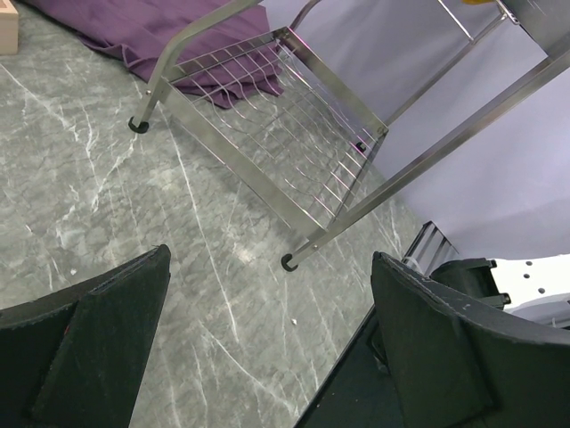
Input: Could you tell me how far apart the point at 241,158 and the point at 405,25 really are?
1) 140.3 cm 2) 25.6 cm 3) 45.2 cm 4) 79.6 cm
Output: 3)
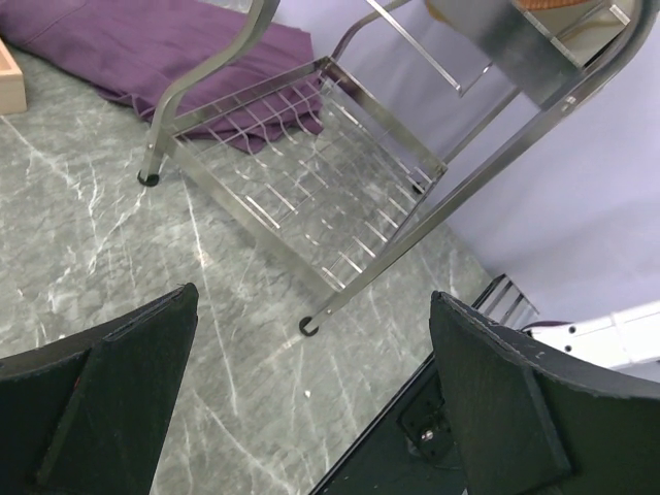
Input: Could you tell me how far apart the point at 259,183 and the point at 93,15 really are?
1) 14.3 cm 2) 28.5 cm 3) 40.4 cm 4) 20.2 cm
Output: 2)
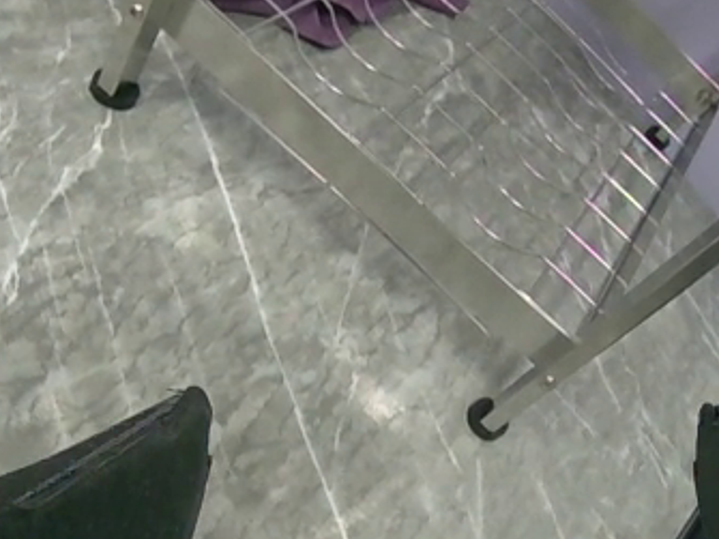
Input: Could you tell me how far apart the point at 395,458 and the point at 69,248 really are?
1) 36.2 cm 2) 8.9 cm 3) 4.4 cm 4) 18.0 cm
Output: 4)
